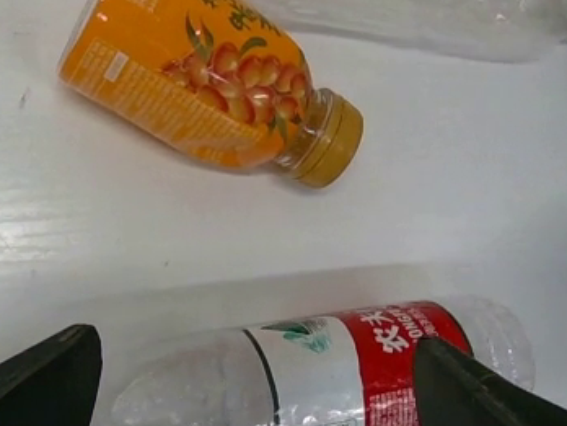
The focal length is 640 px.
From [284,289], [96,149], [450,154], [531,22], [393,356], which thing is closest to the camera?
[393,356]

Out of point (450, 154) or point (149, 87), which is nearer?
point (149, 87)

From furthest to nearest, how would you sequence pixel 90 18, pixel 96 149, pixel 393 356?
pixel 96 149
pixel 393 356
pixel 90 18

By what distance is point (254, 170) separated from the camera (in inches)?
11.55

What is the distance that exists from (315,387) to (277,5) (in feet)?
0.579

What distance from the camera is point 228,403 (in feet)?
0.736

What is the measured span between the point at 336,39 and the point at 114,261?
14.9 cm

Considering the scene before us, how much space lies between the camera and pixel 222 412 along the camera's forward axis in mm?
223

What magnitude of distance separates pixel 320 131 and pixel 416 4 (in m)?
0.117

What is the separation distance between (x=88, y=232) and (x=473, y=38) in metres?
0.223

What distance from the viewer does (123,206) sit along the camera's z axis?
269 mm

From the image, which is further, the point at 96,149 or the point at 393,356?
the point at 96,149

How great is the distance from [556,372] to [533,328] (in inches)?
1.19

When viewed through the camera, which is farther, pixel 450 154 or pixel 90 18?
pixel 450 154

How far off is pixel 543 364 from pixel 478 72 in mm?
163

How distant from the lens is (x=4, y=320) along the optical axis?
246mm

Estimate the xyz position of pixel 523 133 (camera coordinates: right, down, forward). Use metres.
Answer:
(0.132, -0.043, 0.356)

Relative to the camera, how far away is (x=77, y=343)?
13.2 centimetres

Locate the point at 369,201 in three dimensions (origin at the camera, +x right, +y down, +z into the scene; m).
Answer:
(0.042, -0.005, 0.315)

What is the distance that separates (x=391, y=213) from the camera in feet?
1.048

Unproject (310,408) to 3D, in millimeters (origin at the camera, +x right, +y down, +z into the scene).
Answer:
(10, 71, 227)

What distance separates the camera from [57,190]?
260 millimetres

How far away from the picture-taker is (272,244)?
0.962ft
